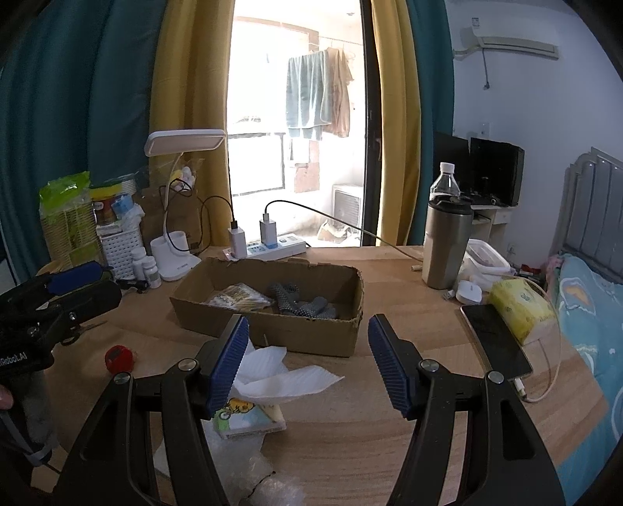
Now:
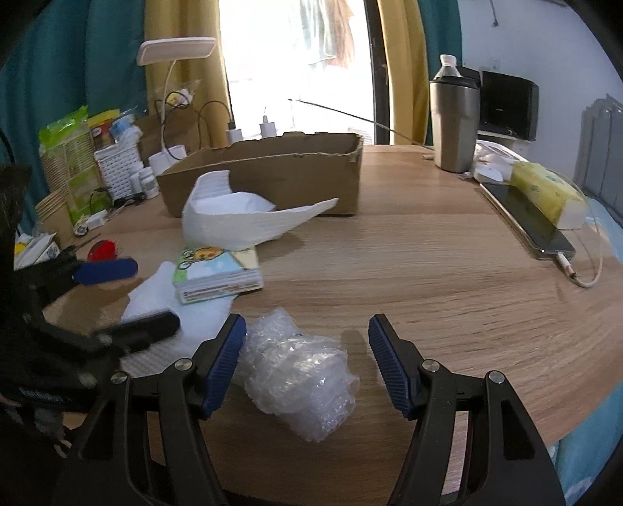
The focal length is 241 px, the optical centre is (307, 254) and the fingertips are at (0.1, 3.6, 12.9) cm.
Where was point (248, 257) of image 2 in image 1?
[274, 411]
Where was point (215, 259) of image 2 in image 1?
[249, 412]
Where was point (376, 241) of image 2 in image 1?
[367, 385]
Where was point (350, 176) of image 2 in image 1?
[351, 335]
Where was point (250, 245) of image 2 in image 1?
[275, 403]
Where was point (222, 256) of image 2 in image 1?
[254, 409]
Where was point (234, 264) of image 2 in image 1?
[265, 418]
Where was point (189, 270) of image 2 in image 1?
[230, 421]
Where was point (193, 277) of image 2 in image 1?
[234, 427]
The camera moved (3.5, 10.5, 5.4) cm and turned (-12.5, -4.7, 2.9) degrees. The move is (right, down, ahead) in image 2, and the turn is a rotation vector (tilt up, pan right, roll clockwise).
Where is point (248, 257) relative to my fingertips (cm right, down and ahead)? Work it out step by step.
In image 1: (274, 411)
Lens distortion: too large to triangulate
Estimated depth ≈ 17.0 cm
Right of the camera = (x − centre x) × depth / focal length = (248 − 307) × 17.0 / 241 = -4.2 cm
Down from the camera = (y − centre y) × depth / focal length = (257 − 254) × 17.0 / 241 = 0.2 cm
From the fingertips = (right, down, depth) − fingertips = (-4.2, 0.2, 17.0) − (0.1, 3.6, 12.9) = (-4.3, -3.4, 4.1) cm
Between the fingers? no
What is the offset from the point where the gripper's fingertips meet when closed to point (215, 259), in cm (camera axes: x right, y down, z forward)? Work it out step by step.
In image 1: (249, 412)
Lens distortion: too large to triangulate
Estimated depth ≈ 16.7 cm
Right of the camera ≈ -6.8 cm
Down from the camera ≈ 0.3 cm
From the fingertips = (right, down, depth) − fingertips = (-6.8, 0.3, 16.7) − (0.1, 3.6, 12.9) = (-6.9, -3.3, 3.8) cm
Between the fingers? no
